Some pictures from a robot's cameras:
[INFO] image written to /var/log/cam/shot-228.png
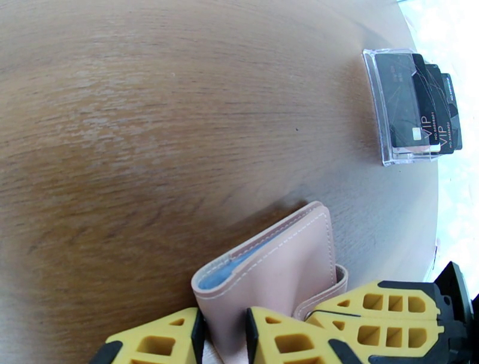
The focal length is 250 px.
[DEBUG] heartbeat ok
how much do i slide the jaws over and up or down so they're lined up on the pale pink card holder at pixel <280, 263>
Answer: 1.8 centimeters right and 1.4 centimeters up
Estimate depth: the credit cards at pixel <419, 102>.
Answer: 15.2 centimeters
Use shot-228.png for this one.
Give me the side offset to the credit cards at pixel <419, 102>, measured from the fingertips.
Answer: 15.6 centimeters right
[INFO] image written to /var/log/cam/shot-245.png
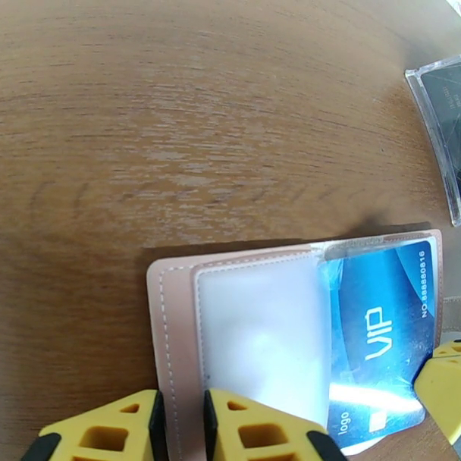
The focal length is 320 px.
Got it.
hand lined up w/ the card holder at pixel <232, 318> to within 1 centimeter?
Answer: no
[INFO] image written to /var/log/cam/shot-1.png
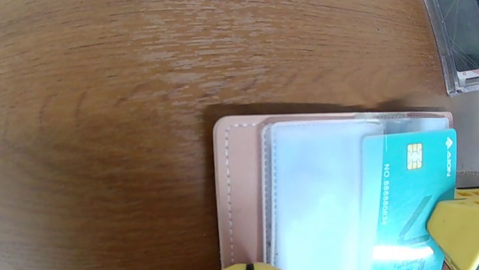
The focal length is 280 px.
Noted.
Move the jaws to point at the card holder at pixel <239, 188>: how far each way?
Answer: 0.7 centimeters left and 2.8 centimeters up
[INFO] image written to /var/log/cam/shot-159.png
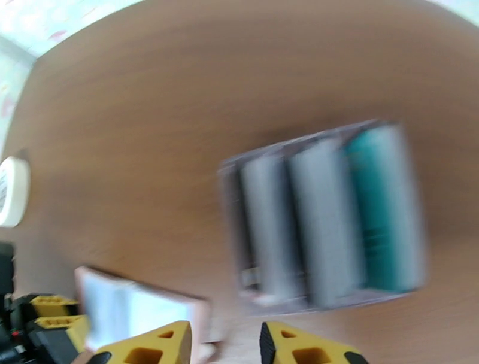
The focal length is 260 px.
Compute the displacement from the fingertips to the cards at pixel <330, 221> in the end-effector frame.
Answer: 4.6 centimeters right, 1.7 centimeters up and 4.7 centimeters forward
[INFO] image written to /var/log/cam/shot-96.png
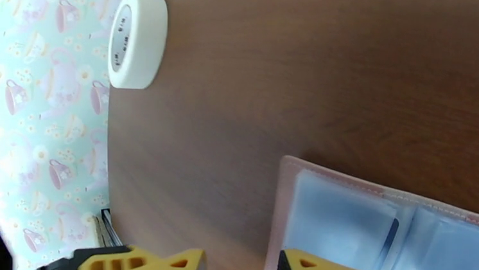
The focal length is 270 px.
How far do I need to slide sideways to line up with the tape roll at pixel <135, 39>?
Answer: 11.7 centimeters left
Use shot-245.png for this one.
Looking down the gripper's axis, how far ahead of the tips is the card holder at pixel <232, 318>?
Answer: 1.3 centimeters
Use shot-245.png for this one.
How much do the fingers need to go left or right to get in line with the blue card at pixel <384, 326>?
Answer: 6.9 centimeters right
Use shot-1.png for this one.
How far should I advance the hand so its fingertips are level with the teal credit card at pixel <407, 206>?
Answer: 1.6 centimeters
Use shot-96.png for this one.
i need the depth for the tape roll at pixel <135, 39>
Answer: 23.8 centimeters
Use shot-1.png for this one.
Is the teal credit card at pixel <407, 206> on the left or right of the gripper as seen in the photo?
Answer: right
